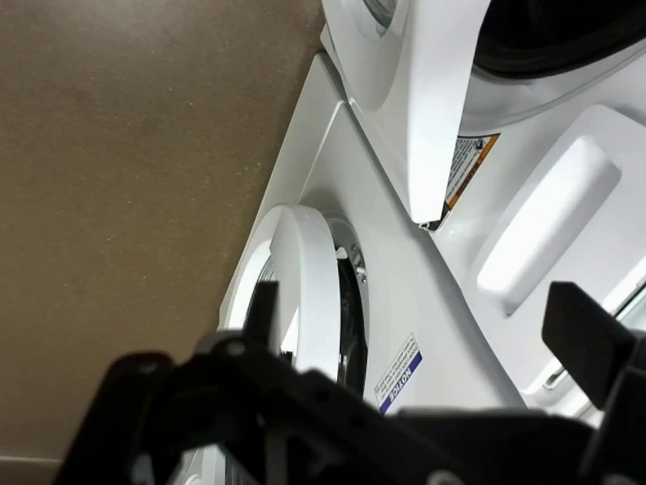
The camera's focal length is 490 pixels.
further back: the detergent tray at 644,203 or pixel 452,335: pixel 452,335
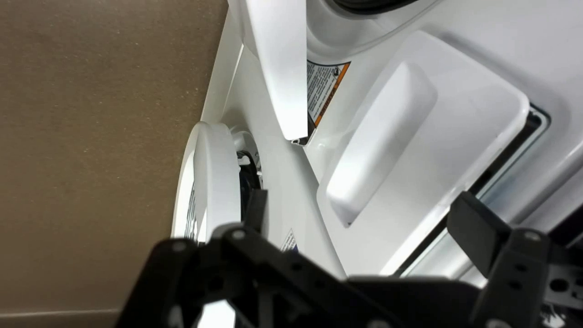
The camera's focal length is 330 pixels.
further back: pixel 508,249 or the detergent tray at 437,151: the detergent tray at 437,151
